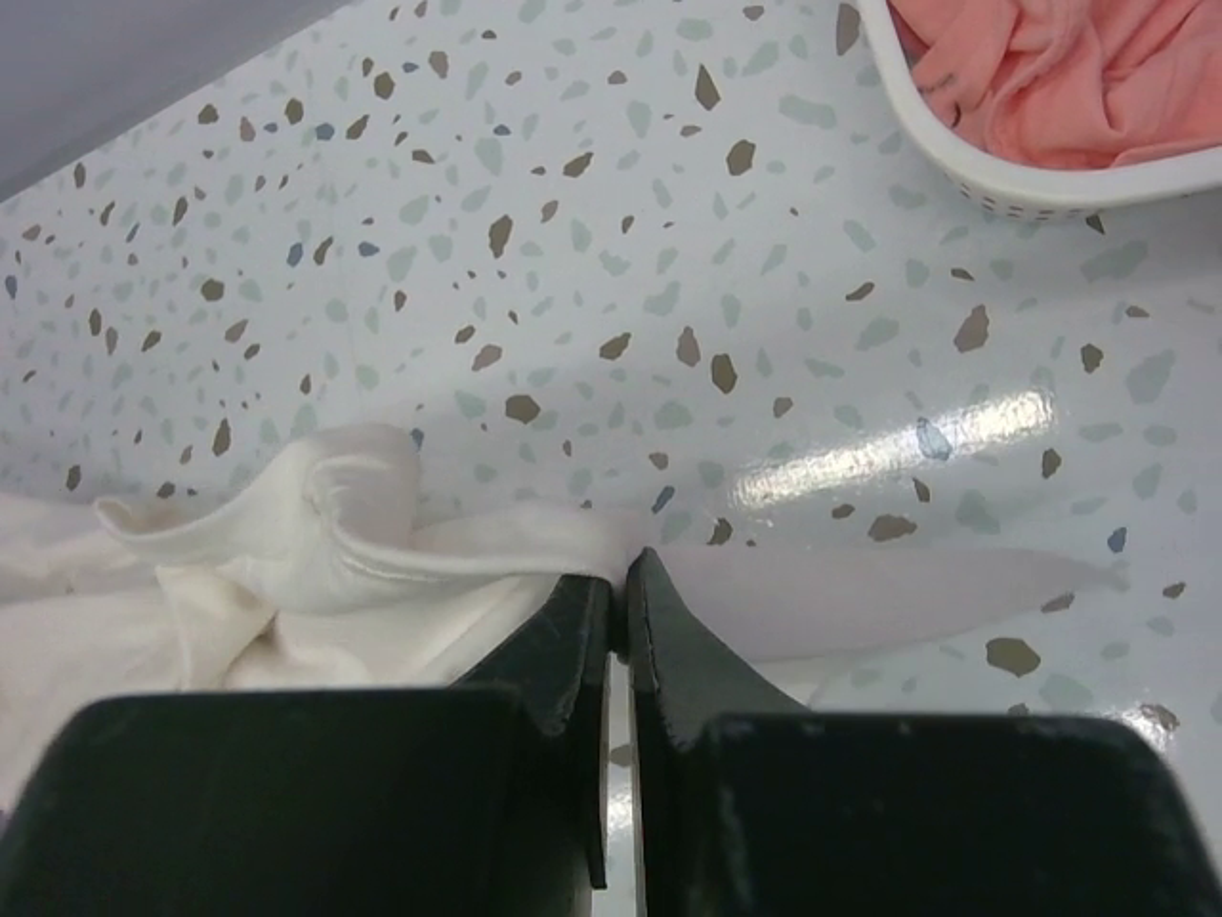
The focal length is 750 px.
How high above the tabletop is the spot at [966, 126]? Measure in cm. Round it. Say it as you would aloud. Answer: Three centimetres
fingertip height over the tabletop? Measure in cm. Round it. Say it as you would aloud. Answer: Twenty-two centimetres
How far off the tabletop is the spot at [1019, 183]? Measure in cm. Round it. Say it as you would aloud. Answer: Nine centimetres
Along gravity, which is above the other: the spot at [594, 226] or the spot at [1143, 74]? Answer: The spot at [1143, 74]
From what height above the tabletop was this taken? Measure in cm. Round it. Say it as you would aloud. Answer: Thirty-six centimetres
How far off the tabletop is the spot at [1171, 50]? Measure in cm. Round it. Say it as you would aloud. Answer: Five centimetres
